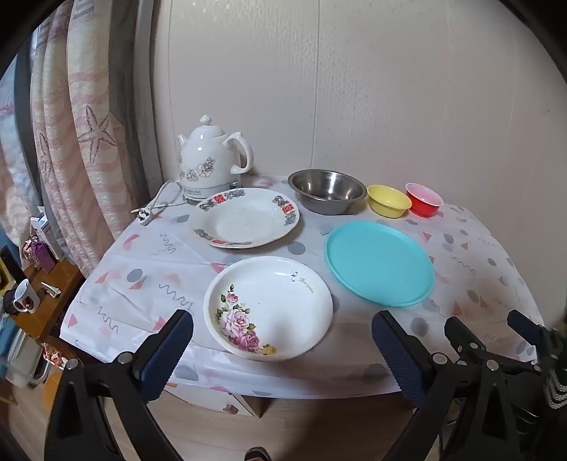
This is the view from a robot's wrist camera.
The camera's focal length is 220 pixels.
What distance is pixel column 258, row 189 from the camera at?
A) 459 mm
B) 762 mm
A
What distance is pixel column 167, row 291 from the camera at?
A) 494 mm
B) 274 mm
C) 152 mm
B
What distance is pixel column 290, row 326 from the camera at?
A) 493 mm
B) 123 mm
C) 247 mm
C
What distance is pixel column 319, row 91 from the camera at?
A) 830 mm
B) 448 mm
B
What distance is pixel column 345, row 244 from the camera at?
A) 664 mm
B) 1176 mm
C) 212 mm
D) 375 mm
D
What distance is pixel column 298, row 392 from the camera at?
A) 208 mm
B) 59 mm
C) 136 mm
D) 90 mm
A
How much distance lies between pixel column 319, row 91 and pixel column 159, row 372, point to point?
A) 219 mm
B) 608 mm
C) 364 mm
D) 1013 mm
B
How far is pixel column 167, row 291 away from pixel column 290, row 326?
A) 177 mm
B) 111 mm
A
